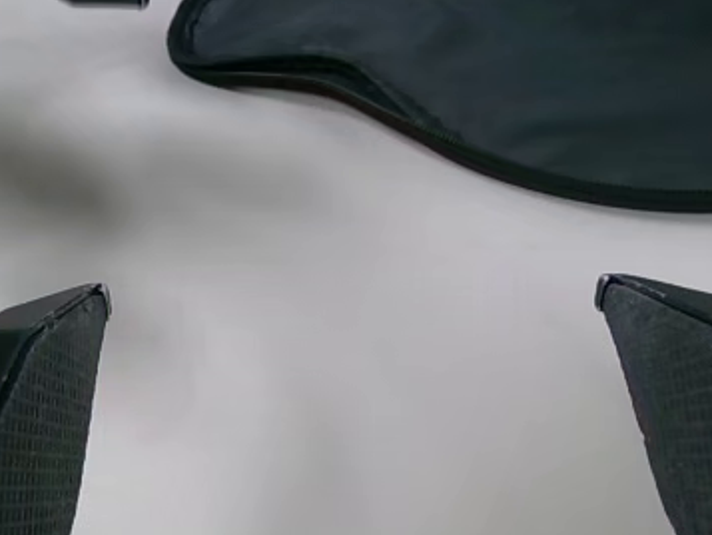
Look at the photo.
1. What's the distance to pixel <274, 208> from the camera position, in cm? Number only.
25.8
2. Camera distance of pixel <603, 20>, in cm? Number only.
30.5
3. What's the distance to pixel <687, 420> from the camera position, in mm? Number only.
88
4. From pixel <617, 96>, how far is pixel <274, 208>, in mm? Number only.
123
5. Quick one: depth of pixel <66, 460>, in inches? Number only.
3.3
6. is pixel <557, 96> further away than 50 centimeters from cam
No
